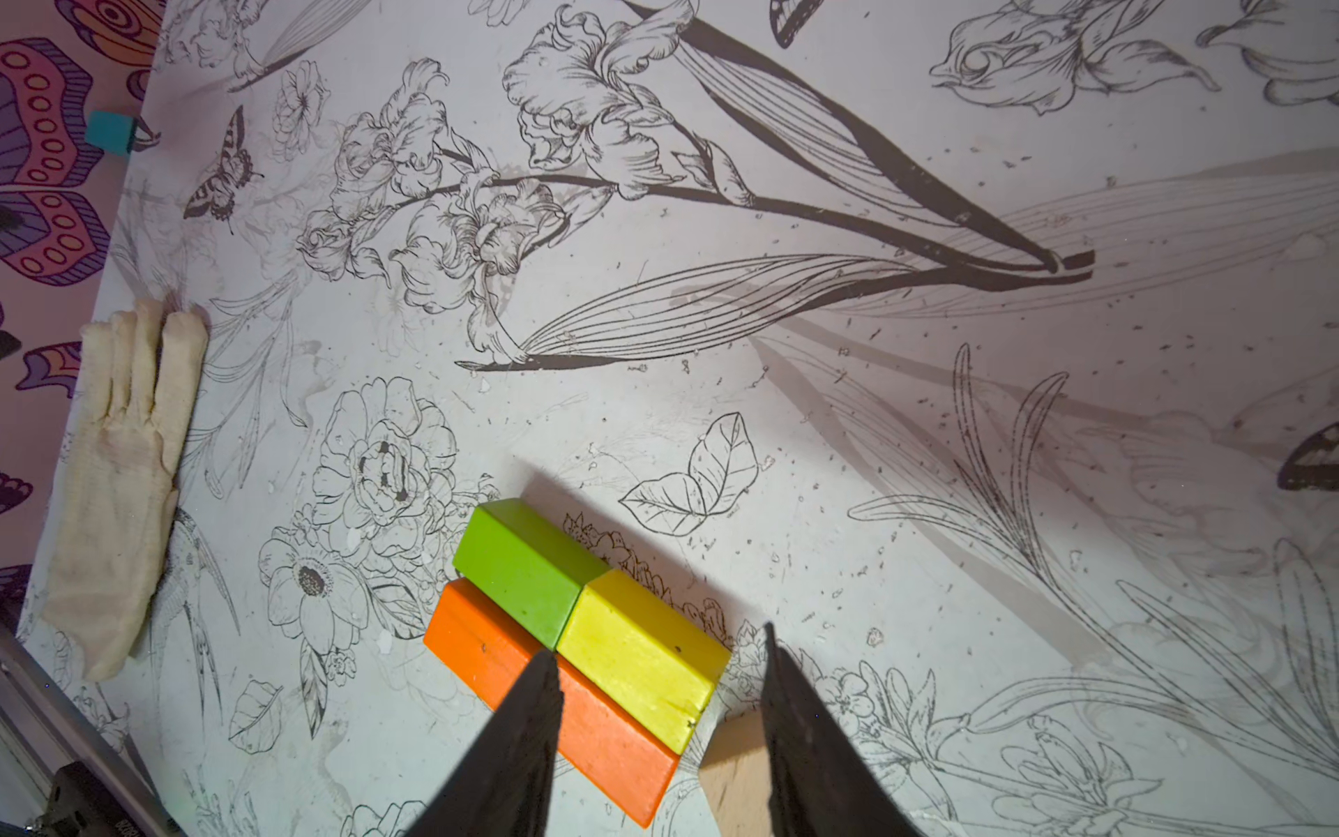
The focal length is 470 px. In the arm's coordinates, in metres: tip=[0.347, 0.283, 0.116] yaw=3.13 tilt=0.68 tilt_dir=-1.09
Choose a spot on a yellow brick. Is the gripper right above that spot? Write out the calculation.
Yellow brick: at (630, 640)
Where the gripper would land: (752, 574)
Error right in the picture: about -0.041 m
Error up in the picture: about -0.020 m
Picture right, in the arm's axes = (cos(yaw), sin(yaw)) = (cos(3.13), sin(3.13)) = (-1.000, 0.012)
Picture up, in the arm's axes = (-sin(yaw), cos(yaw)) = (-0.012, -1.000)
Move = error right * picture right + error up * picture up = -0.041 * (-1.000, 0.012) + (-0.020) * (-0.012, -1.000) = (0.041, 0.020) m
New position = tip + move = (0.347, 0.283) + (0.041, 0.020) = (0.388, 0.303) m
Length of the move = sqrt(0.041^2 + 0.020^2) = 0.046 m
Lined up (within 0.02 m)? 0.046 >= 0.02, so no
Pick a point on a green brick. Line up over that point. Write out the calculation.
Green brick: at (523, 562)
Where the gripper would land: (752, 574)
Error right in the picture: about -0.089 m
Error up in the picture: about 0.004 m
Picture right, in the arm's axes = (cos(yaw), sin(yaw)) = (cos(3.13), sin(3.13)) = (-1.000, 0.012)
Picture up, in the arm's axes = (-sin(yaw), cos(yaw)) = (-0.012, -1.000)
Move = error right * picture right + error up * picture up = -0.089 * (-1.000, 0.012) + 0.004 * (-0.012, -1.000) = (0.089, -0.005) m
New position = tip + move = (0.347, 0.283) + (0.089, -0.005) = (0.436, 0.278) m
Length of the move = sqrt(0.089^2 + (-0.005)^2) = 0.089 m
Lined up to begin with (within 0.02 m)? 0.089 >= 0.02, so no
